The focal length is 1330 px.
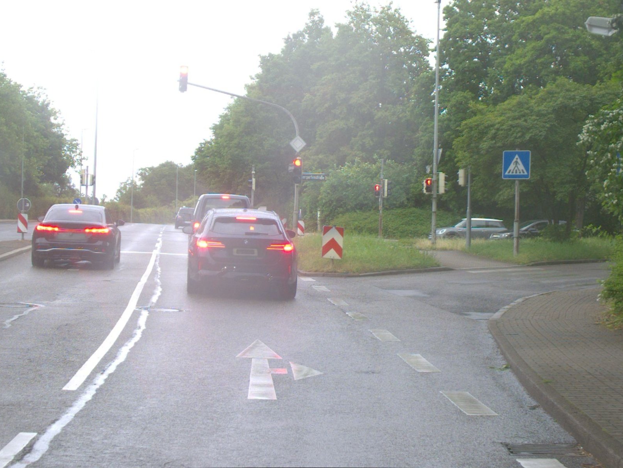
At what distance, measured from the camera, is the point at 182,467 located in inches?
321

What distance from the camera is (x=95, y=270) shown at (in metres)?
28.9

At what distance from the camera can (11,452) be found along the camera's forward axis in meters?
8.40

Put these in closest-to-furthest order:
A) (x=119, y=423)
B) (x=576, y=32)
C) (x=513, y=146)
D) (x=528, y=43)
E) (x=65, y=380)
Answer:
(x=119, y=423), (x=65, y=380), (x=513, y=146), (x=576, y=32), (x=528, y=43)

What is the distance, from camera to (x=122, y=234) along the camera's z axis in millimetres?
29596

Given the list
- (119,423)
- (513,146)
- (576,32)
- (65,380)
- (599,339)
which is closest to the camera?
(119,423)

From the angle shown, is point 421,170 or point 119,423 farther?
point 421,170

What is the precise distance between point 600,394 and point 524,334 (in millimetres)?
6341

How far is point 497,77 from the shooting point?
7781 cm

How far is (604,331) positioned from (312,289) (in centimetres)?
850

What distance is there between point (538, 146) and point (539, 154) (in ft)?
7.19

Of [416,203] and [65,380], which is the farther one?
[416,203]

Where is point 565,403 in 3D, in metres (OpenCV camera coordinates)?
(2.02, 1.33, 10.61)

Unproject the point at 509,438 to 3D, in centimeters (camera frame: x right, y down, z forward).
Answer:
(142, 145, 959)

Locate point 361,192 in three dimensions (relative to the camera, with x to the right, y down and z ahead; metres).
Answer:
(2.84, -2.34, 75.13)

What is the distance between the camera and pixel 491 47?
73.7m

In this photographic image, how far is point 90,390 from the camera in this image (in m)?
11.2

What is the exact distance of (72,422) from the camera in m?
9.51

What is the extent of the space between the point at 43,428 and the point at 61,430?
179 millimetres

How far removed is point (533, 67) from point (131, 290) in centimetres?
4732

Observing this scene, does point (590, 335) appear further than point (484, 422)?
Yes

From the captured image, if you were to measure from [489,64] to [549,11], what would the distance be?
507 cm

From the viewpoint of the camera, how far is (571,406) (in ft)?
34.9
